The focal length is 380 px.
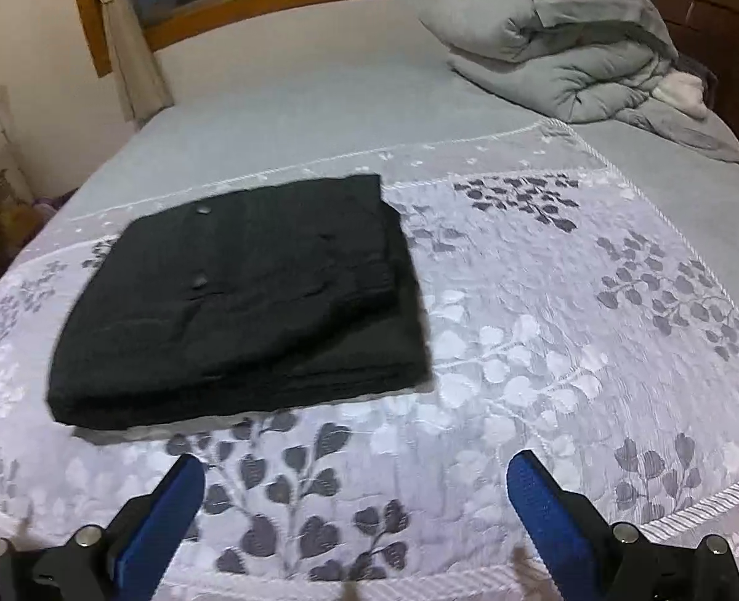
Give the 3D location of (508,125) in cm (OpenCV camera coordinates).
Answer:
(28.8, -37.1, 69.2)

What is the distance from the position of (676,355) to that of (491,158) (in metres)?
0.422

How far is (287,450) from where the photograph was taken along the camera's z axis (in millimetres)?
244

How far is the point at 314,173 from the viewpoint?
611mm

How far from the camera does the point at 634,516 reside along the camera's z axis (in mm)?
176

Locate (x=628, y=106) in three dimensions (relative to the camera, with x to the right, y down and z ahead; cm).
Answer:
(65.2, -51.6, 69.9)

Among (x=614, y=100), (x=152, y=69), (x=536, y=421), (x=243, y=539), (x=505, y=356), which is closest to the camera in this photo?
(x=243, y=539)

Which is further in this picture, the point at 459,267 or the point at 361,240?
the point at 459,267

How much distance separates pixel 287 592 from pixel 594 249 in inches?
16.83

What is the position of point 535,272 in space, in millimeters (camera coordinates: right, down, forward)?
(163, -31, 348)

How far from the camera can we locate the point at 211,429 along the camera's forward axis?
0.854 feet

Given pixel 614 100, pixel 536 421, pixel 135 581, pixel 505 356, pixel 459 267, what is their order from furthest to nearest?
pixel 614 100
pixel 459 267
pixel 505 356
pixel 536 421
pixel 135 581

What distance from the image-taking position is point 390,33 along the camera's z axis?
1.589 metres

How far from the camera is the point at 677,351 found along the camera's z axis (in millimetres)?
253

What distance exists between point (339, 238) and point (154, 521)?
9.41 inches

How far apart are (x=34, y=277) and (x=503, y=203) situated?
806mm

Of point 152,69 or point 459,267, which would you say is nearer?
point 459,267

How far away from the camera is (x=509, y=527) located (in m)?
0.191

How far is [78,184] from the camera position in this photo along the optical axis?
6.557 feet

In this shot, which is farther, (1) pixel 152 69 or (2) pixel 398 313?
(1) pixel 152 69

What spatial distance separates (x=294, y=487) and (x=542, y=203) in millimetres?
435

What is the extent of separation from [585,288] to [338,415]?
0.848 feet

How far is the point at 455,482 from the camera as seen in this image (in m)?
0.215
